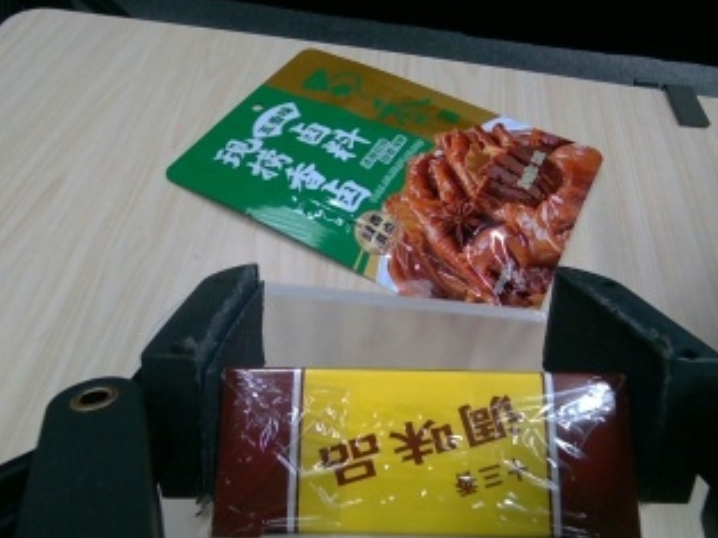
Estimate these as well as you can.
Of the spot at (x=260, y=87) and the spot at (x=320, y=292), the camera is closer to the spot at (x=320, y=292).
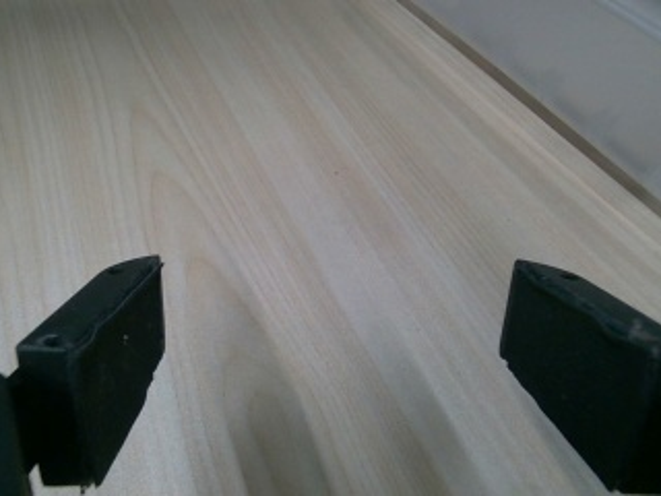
Of the spot at (x=436, y=135) and the spot at (x=186, y=395), the camera is closer to the spot at (x=186, y=395).
